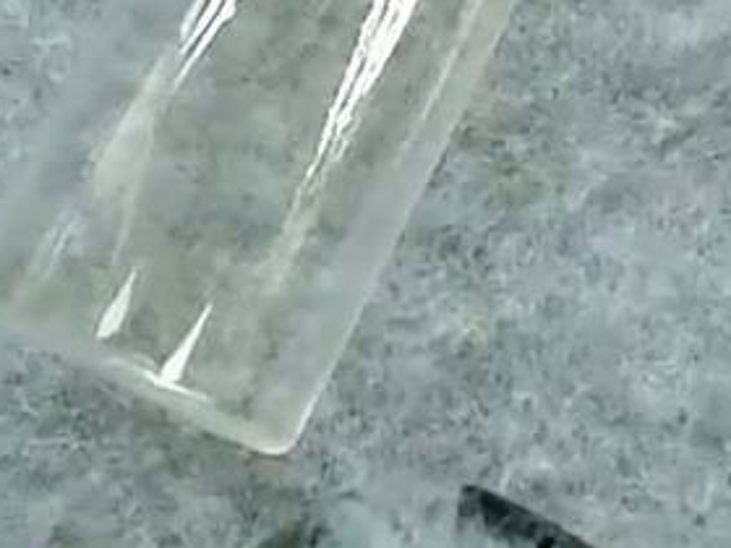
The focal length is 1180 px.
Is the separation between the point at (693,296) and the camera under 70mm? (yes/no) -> no
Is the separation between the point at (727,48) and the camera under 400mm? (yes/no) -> yes
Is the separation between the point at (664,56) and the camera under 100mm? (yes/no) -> no
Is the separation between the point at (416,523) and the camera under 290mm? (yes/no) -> yes
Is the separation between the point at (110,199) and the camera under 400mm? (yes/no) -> yes
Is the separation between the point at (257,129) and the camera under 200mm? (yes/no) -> yes
